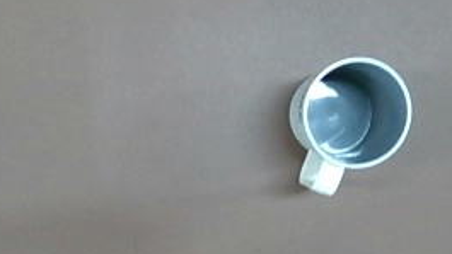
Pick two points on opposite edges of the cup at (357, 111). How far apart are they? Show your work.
Actual size ≈ 9.5 cm
Edge pixels: (304, 145), (403, 82)
Size in pixels = sqrt((403 - 304)^2 + (145 - 82)^2) = 117 px
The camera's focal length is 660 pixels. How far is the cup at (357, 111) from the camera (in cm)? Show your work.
Distance = focal length * actual size / size in pixels = 660 * 9.5 / 117 = 53.6 cm
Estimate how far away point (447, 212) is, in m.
0.606
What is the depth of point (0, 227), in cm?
58.8
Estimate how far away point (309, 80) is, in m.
0.558
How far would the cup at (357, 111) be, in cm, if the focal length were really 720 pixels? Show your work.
Distance = focal length * actual size / size in pixels = 720 * 9.5 / 117 = 58.5 cm
